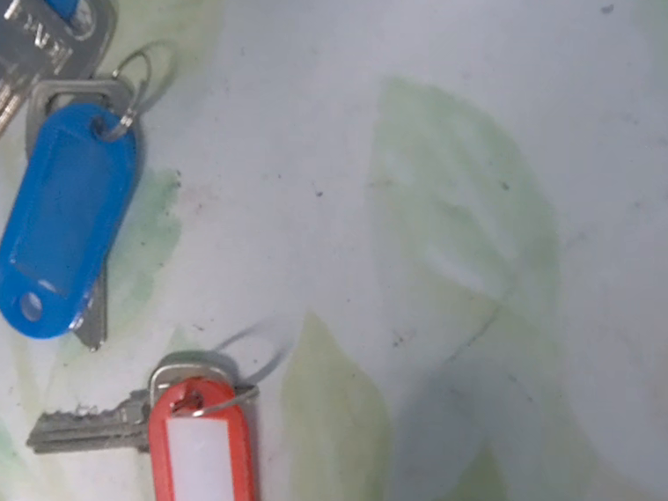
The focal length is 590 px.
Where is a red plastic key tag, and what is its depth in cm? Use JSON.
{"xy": [196, 423], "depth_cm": 12.4}
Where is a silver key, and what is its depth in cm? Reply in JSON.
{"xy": [44, 48], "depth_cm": 12.3}
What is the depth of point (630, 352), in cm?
10.5
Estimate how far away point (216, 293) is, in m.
0.12
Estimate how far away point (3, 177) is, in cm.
13.2
